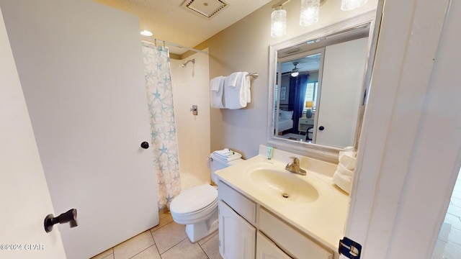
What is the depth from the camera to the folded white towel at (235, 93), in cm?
148.8
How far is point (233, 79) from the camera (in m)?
1.492
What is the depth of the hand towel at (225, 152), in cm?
173.8
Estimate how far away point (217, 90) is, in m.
1.715
